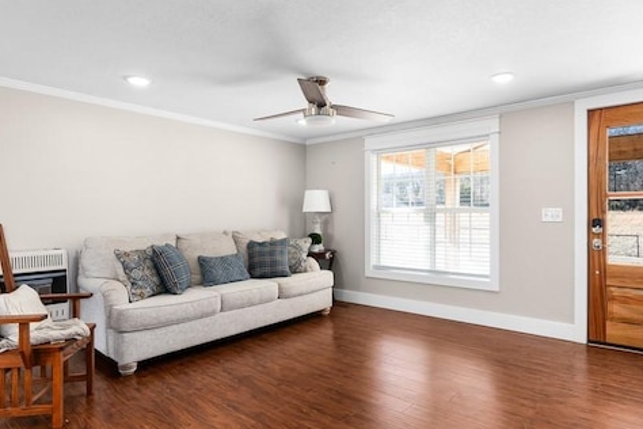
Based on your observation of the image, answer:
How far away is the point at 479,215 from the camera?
14.3ft

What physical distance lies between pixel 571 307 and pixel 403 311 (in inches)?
74.1

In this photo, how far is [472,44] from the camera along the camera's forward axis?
2.60 m

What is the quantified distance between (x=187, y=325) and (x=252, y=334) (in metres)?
0.86

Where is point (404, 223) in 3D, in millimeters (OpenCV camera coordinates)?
(1089, 118, 5042)

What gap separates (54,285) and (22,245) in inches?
17.0

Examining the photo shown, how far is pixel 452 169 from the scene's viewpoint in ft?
15.1

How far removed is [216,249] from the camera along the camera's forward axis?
445 centimetres

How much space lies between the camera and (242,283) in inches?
165

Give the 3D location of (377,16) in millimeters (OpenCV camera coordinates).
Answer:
(330, -1131, 2275)

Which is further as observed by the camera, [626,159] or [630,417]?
[626,159]

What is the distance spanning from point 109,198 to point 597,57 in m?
4.46

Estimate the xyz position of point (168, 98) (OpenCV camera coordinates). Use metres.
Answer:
(-1.48, -1.13, 4.03)

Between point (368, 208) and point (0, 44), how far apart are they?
385cm

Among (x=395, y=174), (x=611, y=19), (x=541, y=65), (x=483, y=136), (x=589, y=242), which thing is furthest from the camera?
(x=395, y=174)

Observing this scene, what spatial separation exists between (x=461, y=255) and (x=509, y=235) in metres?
0.61

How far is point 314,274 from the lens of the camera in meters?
4.71

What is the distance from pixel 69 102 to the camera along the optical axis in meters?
3.90

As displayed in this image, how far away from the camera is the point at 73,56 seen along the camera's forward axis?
9.82 ft

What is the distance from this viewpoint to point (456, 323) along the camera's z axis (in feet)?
14.1

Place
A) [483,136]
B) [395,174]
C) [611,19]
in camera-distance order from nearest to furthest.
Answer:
[611,19]
[483,136]
[395,174]

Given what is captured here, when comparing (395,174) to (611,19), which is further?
(395,174)

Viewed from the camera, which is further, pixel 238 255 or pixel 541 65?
pixel 238 255
